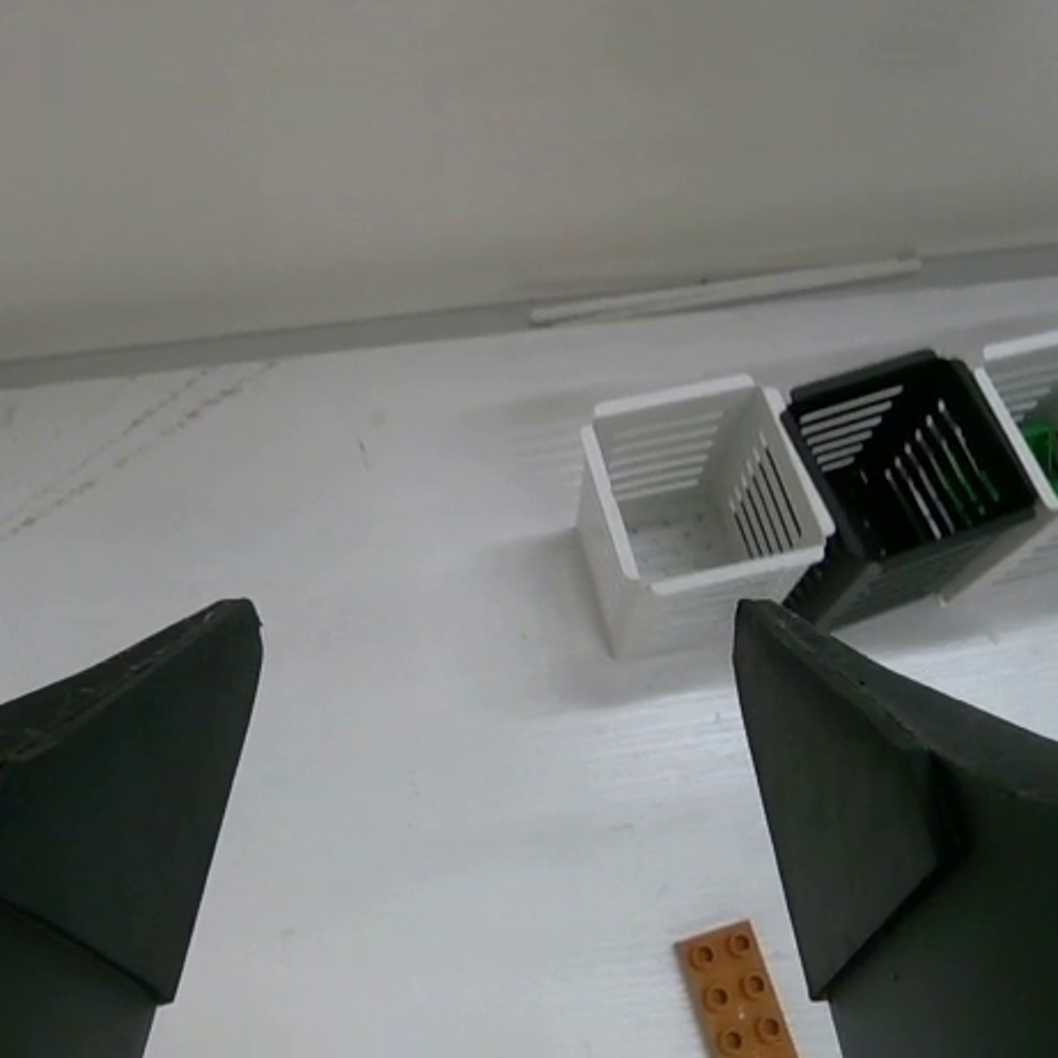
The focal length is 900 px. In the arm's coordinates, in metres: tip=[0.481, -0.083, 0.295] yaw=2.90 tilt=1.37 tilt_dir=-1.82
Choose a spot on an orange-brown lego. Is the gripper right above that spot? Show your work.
Orange-brown lego: pixel (726, 971)
Going straight down, the gripper lands at: (510, 848)
Offset right in the picture ≈ 0.090 m
Offset up in the picture ≈ -0.050 m
Picture right, in the arm's axes = (cos(yaw), sin(yaw)) = (cos(2.90), sin(2.90)) = (-0.971, 0.239)
Picture up, in the arm's axes = (-sin(yaw), cos(yaw)) = (-0.239, -0.971)
Move = offset right * picture right + offset up * picture up = 0.090 * (-0.971, 0.239) + (-0.050) * (-0.239, -0.971) = (-0.075, 0.070) m
Goal = tip + move = (0.481, -0.083) + (-0.075, 0.070) = (0.406, -0.013) m
Length of the move = sqrt((-0.075)^2 + 0.070^2) = 0.103 m
Lined up (within 0.02 m)? 0.103 >= 0.02, so no
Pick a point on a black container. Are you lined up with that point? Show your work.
Black container: pixel (903, 448)
Going straight down, the gripper lands at: (510, 848)
Offset right in the picture ≈ 0.189 m
Offset up in the picture ≈ 0.174 m
Picture right, in the arm's axes = (cos(yaw), sin(yaw)) = (cos(2.90), sin(2.90)) = (-0.971, 0.239)
Picture up, in the arm's axes = (-sin(yaw), cos(yaw)) = (-0.239, -0.971)
Move = offset right * picture right + offset up * picture up = 0.189 * (-0.971, 0.239) + 0.174 * (-0.239, -0.971) = (-0.225, -0.124) m
Goal = tip + move = (0.481, -0.083) + (-0.225, -0.124) = (0.256, -0.207) m
Length of the move = sqrt((-0.225)^2 + (-0.124)^2) = 0.257 m
Lined up (within 0.02 m)? 0.257 >= 0.02, so no
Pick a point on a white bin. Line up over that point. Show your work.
White bin: pixel (705, 517)
Going straight down, the gripper lands at: (510, 848)
Offset right in the picture ≈ 0.100 m
Offset up in the picture ≈ 0.159 m
Picture right, in the arm's axes = (cos(yaw), sin(yaw)) = (cos(2.90), sin(2.90)) = (-0.971, 0.239)
Picture up, in the arm's axes = (-sin(yaw), cos(yaw)) = (-0.239, -0.971)
Move = offset right * picture right + offset up * picture up = 0.100 * (-0.971, 0.239) + 0.159 * (-0.239, -0.971) = (-0.135, -0.130) m
Goal = tip + move = (0.481, -0.083) + (-0.135, -0.130) = (0.346, -0.213) m
Length of the move = sqrt((-0.135)^2 + (-0.130)^2) = 0.187 m
Already lined up (within 0.02 m)? 0.187 >= 0.02, so no
